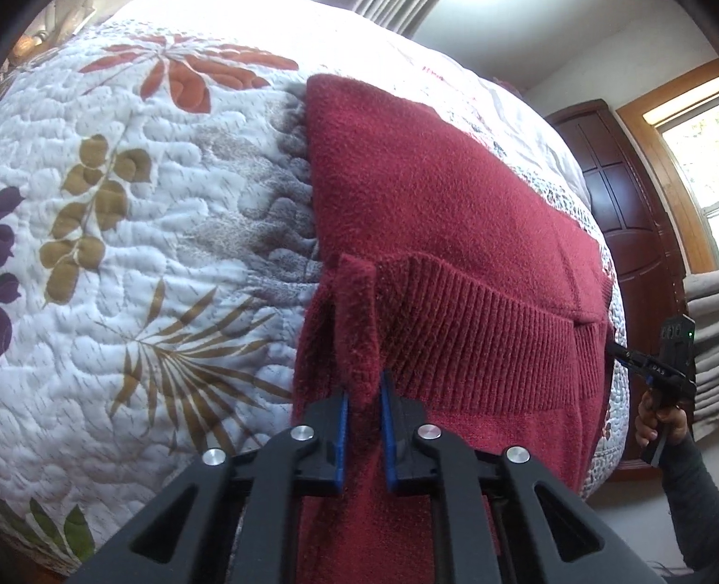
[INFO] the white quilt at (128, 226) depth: 11 cm
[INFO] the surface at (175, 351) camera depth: 11 cm
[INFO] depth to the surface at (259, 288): 14 cm
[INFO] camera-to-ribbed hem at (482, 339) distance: 15 cm
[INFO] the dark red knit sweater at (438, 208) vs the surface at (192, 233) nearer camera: the surface at (192, 233)
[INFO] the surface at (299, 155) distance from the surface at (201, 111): 7 cm
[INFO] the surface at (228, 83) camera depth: 14 cm
